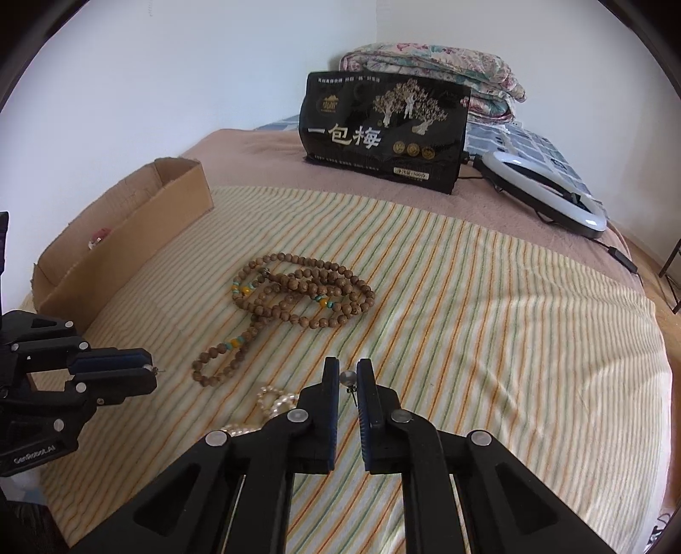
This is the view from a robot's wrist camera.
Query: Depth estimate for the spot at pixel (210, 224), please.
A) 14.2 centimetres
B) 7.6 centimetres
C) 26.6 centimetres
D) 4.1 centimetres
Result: C
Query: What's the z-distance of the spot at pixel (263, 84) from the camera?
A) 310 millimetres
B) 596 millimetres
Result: B
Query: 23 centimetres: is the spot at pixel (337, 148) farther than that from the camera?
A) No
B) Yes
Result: B
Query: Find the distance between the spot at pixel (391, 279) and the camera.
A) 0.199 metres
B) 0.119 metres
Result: A
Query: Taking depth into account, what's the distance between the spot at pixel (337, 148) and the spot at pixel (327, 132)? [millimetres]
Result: 29 millimetres
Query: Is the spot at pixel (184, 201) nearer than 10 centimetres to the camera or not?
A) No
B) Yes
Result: A
